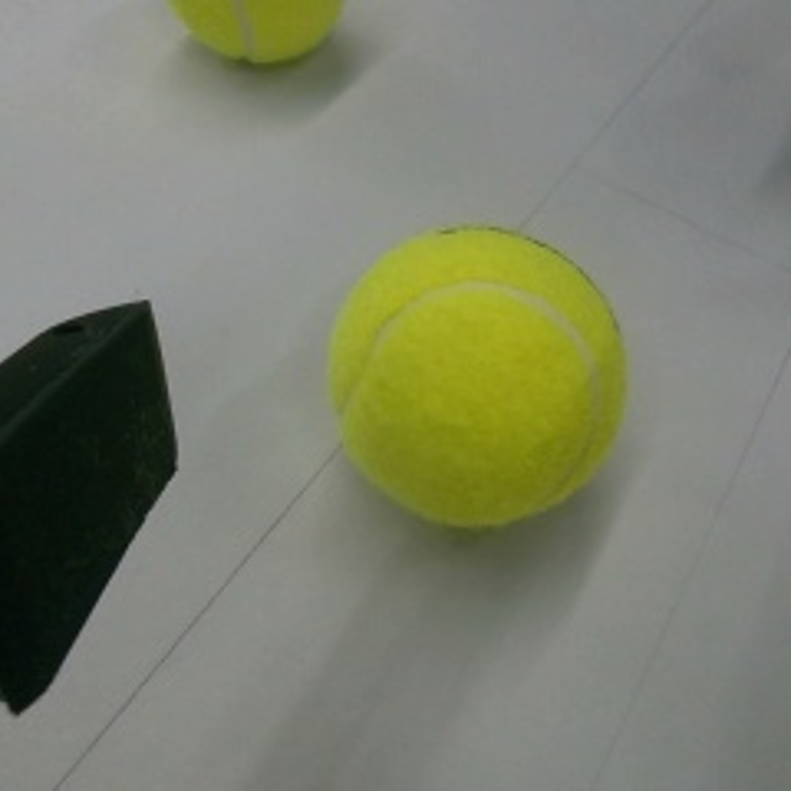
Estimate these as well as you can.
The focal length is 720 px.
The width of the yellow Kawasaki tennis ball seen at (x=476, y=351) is 6.1 centimetres.
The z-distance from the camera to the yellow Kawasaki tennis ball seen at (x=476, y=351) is 13.1 centimetres.
